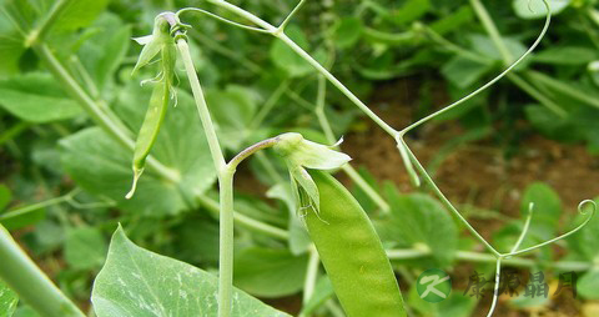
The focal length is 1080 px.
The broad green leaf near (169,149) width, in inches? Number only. 2.0
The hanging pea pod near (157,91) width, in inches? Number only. 0.3
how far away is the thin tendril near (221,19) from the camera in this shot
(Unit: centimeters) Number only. 25.2
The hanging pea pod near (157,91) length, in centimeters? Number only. 4.2
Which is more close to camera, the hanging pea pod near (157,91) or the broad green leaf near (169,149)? hanging pea pod
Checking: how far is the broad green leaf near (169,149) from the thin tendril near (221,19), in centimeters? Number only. 17.7
